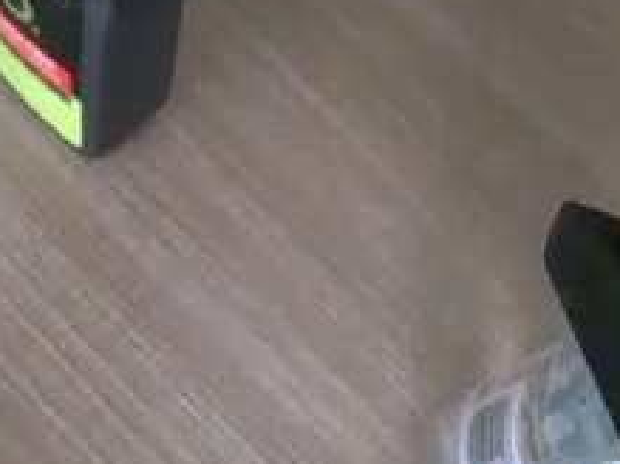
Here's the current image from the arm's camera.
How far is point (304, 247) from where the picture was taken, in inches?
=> It's 11.9 in away.
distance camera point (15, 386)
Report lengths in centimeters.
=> Depth: 27.0 cm.
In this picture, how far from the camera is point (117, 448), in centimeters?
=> I'd say 27.1 cm.
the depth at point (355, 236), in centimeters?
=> It's 30.8 cm away.
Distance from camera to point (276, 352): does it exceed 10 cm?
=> yes
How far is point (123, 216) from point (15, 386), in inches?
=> They're about 2.6 in apart.
